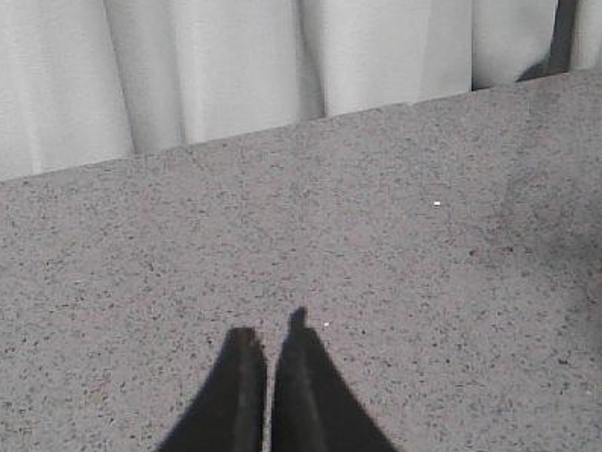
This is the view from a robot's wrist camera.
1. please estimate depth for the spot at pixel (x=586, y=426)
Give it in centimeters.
36.7 centimeters
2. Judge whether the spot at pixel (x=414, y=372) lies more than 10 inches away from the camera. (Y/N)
Y
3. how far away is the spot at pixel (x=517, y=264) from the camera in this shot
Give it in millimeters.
453 millimeters
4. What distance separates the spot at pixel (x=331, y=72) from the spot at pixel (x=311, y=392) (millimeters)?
494 millimeters
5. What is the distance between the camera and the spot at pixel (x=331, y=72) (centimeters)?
56.6 centimeters
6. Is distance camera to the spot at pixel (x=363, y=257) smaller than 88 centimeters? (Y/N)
Y
